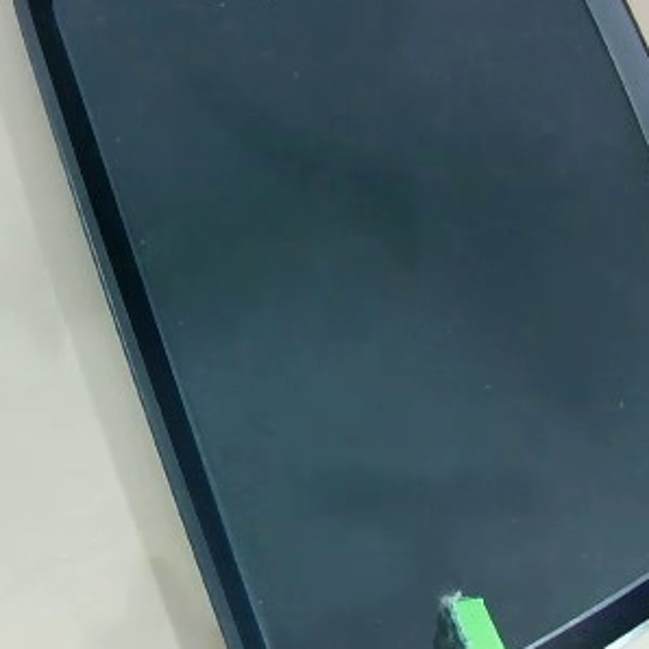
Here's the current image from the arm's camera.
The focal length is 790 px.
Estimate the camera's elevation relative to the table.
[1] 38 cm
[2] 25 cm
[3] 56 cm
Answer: 2
